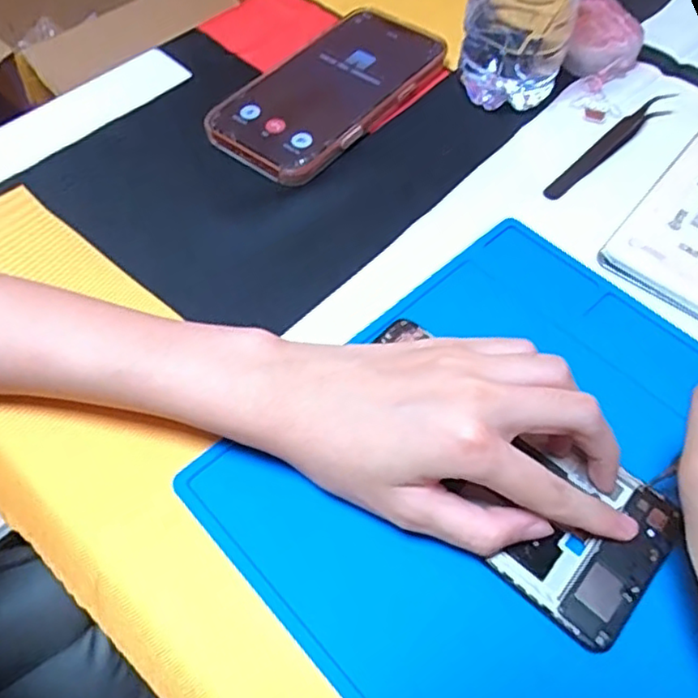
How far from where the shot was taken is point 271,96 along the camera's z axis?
1.342 feet

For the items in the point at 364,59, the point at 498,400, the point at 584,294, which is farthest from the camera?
the point at 364,59

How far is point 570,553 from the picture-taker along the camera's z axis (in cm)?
26.0

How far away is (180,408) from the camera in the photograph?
0.259 metres

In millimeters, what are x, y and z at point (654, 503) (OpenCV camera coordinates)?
(125, 63, 267)

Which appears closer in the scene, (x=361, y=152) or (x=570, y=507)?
(x=570, y=507)

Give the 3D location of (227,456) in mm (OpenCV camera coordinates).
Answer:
(-52, 46, 280)

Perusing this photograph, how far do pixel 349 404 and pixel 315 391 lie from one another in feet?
0.050

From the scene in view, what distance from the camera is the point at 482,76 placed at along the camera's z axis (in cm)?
40.3

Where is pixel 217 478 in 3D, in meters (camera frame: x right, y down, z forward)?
(-0.056, 0.055, 0.277)

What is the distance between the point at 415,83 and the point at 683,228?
0.190 metres

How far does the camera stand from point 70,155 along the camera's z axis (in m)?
0.401

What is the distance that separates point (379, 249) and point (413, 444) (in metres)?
0.147

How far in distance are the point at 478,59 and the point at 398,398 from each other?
0.256 m

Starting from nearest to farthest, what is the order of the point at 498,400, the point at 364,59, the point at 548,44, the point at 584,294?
the point at 498,400 < the point at 584,294 < the point at 548,44 < the point at 364,59

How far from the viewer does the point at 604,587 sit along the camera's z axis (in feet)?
0.816

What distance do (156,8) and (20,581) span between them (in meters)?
0.706

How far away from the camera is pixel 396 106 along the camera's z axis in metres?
0.414

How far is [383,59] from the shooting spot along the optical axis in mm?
428

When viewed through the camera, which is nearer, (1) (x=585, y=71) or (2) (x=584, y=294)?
(2) (x=584, y=294)

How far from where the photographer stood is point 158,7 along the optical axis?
2.684ft

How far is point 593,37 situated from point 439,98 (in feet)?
0.352
